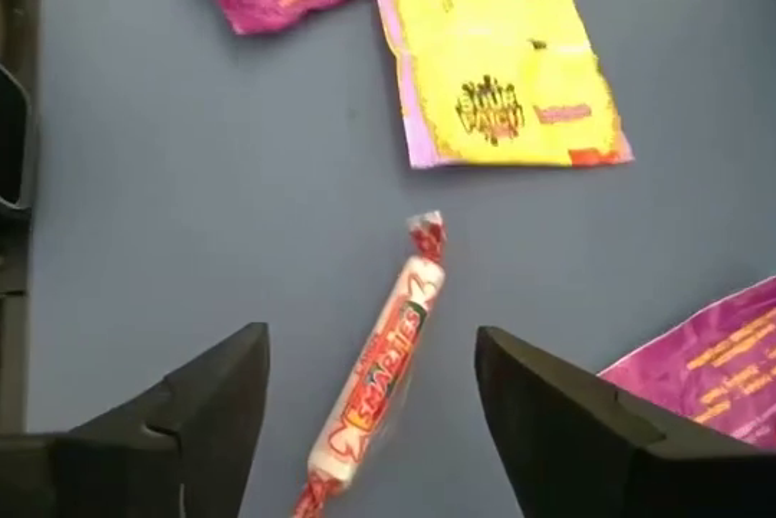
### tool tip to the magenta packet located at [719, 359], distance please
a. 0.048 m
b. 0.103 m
b

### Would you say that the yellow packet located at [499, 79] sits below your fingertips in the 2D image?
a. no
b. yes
a

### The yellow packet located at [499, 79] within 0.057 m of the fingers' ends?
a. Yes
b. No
b

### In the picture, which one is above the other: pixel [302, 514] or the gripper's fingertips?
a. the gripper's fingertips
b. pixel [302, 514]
a

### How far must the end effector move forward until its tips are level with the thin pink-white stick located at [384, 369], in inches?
0.3 in

